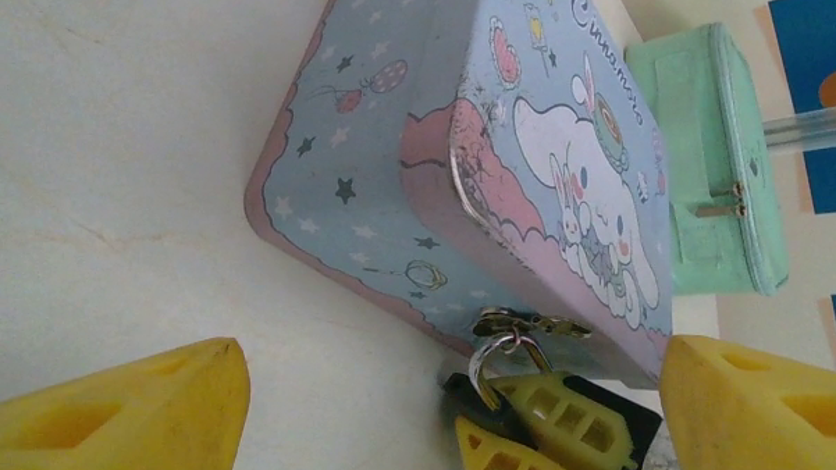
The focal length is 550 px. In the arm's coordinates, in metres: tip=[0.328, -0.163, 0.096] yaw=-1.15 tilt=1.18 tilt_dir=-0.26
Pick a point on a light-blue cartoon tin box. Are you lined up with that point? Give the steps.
Light-blue cartoon tin box: pixel (458, 79)
Spot straight below the gripper: (181, 366)
Offset right in the picture ≈ 0.013 m
Offset up in the picture ≈ 0.063 m
Picture right, in the arm's axes = (cos(yaw), sin(yaw)) = (cos(-1.15), sin(-1.15)) = (0.408, -0.913)
Picture up, in the arm's axes = (-sin(yaw), cos(yaw)) = (0.913, 0.408)
Move = offset right · picture right + offset up · picture up = 0.013 · (0.408, -0.913) + 0.063 · (0.913, 0.408) = (0.063, 0.014) m
New position = tip + move = (0.328, -0.163) + (0.063, 0.014) = (0.391, -0.149) m
Length of the move = √(0.063² + 0.014²) = 0.065 m
Lined up (within 0.02 m)? 0.065 ≥ 0.02, so no
